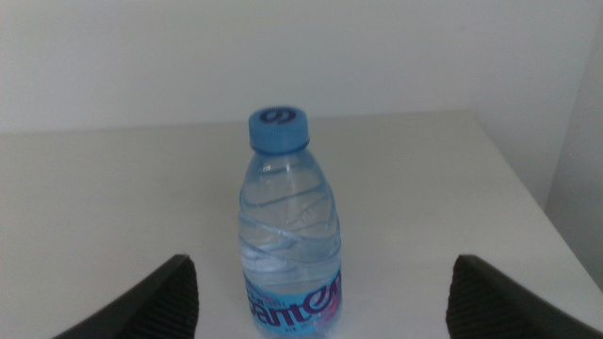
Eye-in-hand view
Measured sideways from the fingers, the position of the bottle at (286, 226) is 1.5 centimetres left.
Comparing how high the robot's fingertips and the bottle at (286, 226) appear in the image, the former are lower.
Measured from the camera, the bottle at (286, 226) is 22.6 centimetres away.
